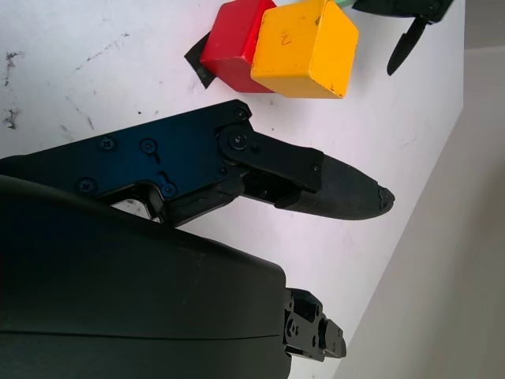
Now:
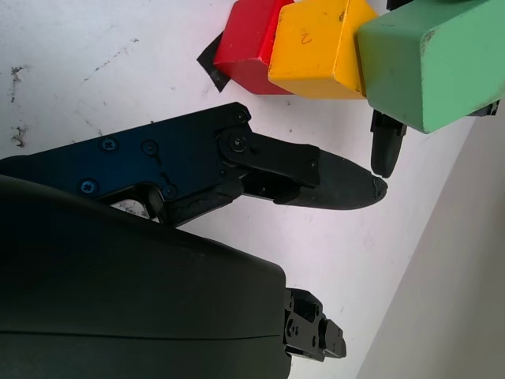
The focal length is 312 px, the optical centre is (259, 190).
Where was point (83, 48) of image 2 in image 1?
[76, 39]
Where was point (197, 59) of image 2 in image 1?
[185, 56]
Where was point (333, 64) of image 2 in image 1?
[309, 63]
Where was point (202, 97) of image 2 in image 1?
[188, 92]
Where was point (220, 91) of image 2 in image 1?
[206, 87]
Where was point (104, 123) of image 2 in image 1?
[93, 111]
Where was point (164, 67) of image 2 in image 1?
[153, 61]
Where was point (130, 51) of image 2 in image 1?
[121, 45]
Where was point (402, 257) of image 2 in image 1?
[380, 259]
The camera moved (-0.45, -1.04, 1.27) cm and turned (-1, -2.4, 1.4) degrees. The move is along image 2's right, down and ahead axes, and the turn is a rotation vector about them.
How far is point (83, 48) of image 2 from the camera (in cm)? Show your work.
Match in image 1: (76, 39)
Lens distortion: small
With the camera's turn undone = (76, 39) rotated by (1, 2.4, -1.4) degrees = (88, 40)
Disparity in y = 40 - 48 = -8 px, too small to triangulate
Depth: about 16.2 cm
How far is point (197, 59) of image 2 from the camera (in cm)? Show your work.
Match in image 1: (185, 56)
Lens distortion: small
With the camera's turn undone = (185, 56) rotated by (1, 2.4, -1.4) degrees = (195, 52)
Disparity in y = 52 - 59 = -7 px, too small to triangulate
Depth: about 21.0 cm
